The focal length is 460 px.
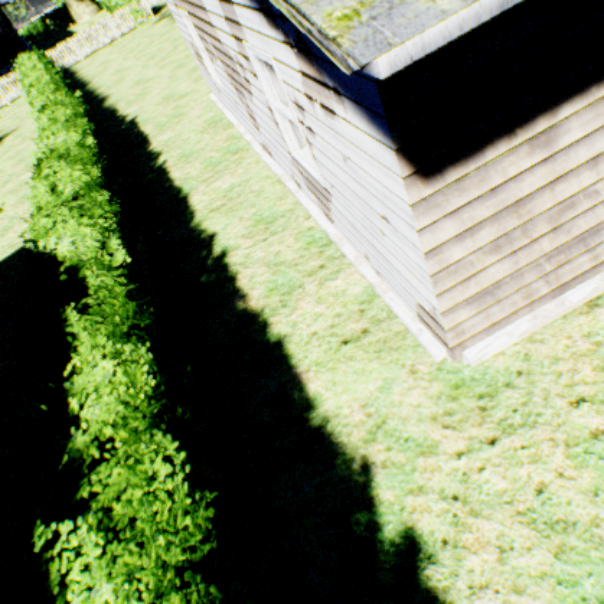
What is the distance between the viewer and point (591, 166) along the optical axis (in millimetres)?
3568

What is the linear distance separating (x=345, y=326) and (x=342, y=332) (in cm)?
8

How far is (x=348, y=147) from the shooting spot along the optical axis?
3629 mm

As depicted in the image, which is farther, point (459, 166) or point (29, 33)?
point (29, 33)

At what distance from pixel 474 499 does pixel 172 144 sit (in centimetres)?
974

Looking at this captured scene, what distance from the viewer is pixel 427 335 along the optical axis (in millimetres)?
4633

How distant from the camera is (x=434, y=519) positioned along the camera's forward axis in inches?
151

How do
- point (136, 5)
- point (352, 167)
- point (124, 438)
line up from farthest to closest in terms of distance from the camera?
point (136, 5) > point (352, 167) > point (124, 438)

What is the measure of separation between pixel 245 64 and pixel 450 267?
12.3 ft

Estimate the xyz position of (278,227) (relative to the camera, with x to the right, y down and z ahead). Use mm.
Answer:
(-368, -1166, 6917)

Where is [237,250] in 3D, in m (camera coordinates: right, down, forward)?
(-1.00, -0.81, 6.91)

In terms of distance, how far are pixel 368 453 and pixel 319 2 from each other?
12.5ft

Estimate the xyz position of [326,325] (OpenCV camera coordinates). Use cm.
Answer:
(25, 23, 538)

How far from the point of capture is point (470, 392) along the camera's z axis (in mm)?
4354

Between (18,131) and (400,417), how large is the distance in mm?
20964

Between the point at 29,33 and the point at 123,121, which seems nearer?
the point at 123,121

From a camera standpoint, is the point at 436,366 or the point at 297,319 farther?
the point at 297,319

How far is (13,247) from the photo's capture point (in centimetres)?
1002

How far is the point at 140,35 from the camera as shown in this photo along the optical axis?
2336cm

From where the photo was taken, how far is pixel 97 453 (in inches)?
127

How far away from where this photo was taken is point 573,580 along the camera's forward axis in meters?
3.39

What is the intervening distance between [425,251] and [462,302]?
740mm

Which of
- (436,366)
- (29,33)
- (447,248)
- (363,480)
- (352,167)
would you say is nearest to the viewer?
(447,248)
